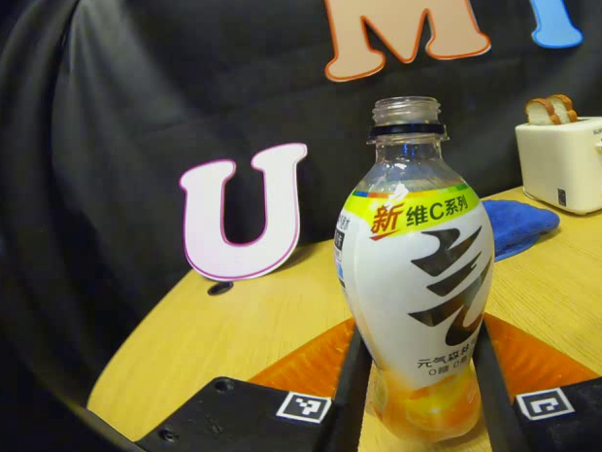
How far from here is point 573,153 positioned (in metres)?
0.304

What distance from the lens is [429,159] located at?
10.0 cm

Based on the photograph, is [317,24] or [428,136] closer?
[428,136]

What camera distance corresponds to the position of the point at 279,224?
23.77 inches

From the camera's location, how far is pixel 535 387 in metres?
0.065

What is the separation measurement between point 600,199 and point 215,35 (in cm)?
84.7

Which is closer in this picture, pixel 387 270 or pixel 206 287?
pixel 387 270

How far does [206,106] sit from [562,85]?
86.0 cm

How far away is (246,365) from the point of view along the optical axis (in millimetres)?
327

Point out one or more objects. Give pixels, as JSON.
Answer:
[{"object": "water bottle", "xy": [417, 286]}]

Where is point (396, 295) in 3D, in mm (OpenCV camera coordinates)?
(28, 25, 92)

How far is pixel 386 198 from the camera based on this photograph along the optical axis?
94 mm

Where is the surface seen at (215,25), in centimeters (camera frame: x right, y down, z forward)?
(-25.1, -48.3, 56.5)

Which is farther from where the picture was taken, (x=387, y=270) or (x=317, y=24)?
(x=317, y=24)

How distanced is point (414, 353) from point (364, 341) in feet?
0.081

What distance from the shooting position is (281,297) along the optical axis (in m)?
0.474

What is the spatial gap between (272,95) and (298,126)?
9.7 cm

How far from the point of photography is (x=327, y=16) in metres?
0.527
